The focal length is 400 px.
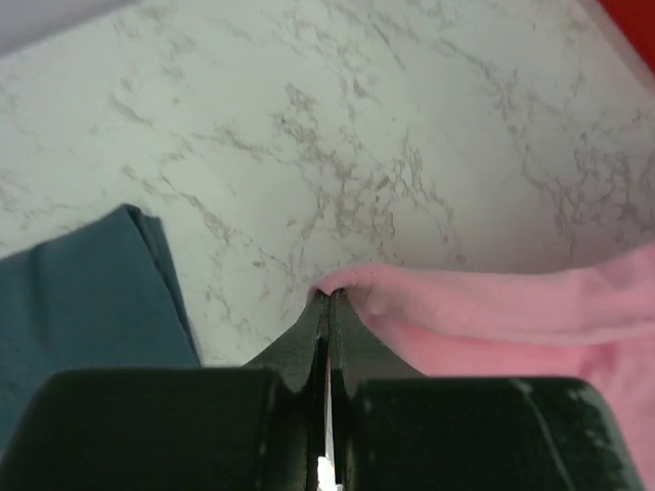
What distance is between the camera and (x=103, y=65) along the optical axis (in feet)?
1.77

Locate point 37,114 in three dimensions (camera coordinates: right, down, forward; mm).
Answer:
(-388, -174, 520)

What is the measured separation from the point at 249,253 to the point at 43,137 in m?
0.31

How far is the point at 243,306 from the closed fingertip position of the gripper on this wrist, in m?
0.34

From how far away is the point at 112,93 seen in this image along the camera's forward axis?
52.9 centimetres

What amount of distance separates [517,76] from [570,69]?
79 millimetres

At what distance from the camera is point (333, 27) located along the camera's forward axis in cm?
56.1

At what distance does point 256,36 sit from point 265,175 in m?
0.21

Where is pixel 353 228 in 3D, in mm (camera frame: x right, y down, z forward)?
(25, -23, 497)

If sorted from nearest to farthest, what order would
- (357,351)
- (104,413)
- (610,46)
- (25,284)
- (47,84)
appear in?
(104,413) → (357,351) → (25,284) → (47,84) → (610,46)

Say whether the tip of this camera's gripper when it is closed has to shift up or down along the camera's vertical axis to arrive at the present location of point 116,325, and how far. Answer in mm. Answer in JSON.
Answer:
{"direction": "down", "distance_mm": 67}

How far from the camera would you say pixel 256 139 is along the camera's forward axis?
20.48 inches

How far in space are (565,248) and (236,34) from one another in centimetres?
52.2

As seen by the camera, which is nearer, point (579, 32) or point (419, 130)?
point (419, 130)

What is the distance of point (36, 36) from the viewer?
1.775 feet

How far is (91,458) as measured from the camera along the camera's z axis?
0.03m

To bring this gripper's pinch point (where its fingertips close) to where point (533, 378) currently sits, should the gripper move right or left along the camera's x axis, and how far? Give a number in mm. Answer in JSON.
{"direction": "right", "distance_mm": 19}

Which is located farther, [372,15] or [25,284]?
[372,15]

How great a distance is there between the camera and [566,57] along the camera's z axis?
22.08 inches

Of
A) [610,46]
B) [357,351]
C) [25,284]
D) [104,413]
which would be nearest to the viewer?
[104,413]

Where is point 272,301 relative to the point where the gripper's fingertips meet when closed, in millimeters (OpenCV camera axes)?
(-70, 46, 326)

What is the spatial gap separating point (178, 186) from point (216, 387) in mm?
513

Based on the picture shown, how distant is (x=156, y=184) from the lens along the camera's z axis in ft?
1.65

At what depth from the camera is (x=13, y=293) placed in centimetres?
42.9

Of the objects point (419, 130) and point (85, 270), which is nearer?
point (85, 270)

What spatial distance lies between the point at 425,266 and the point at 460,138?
0.18m

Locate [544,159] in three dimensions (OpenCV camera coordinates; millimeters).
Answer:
(279, -116, 525)
